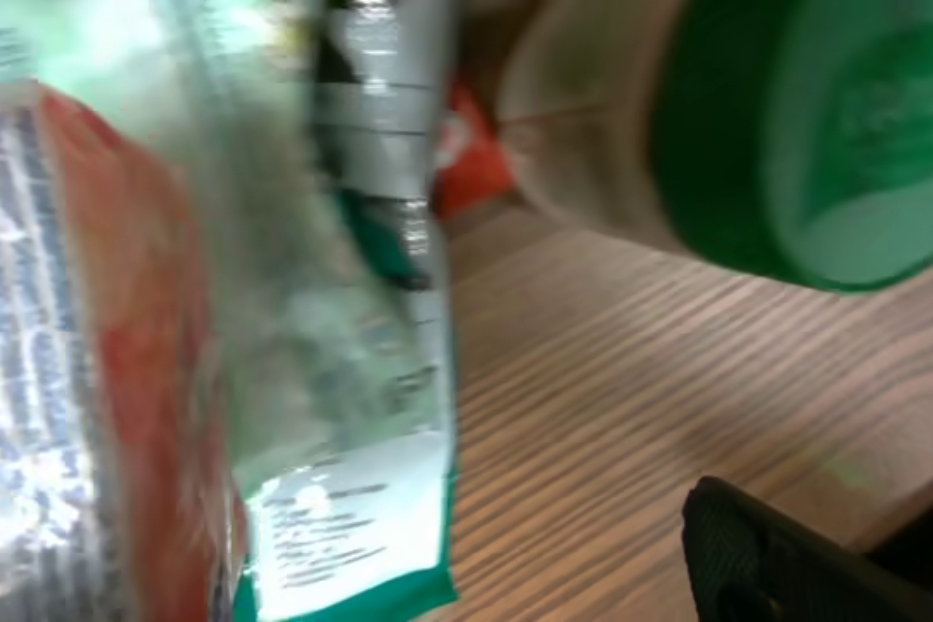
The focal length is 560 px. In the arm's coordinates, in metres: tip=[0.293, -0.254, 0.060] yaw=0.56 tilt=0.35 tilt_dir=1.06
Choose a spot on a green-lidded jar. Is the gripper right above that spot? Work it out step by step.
Green-lidded jar: at (726, 128)
Going straight down, the gripper lands at: (351, 425)
Offset right in the picture ≈ 0.054 m
Offset up in the picture ≈ 0.063 m
Picture right, in the arm's axes = (cos(yaw), sin(yaw)) = (cos(0.56), sin(0.56)) = (0.847, 0.531)
Picture up, in the arm's axes = (-sin(yaw), cos(yaw)) = (-0.531, 0.847)
Move = offset right * picture right + offset up * picture up = 0.054 * (0.847, 0.531) + 0.063 * (-0.531, 0.847) = (0.012, 0.082) m
New position = tip + move = (0.293, -0.254) + (0.012, 0.082) = (0.305, -0.172) m
Distance to move = sqrt(0.012^2 + 0.082^2) = 0.083 m
Lined up (within 0.02 m)? 0.083 >= 0.02, so no
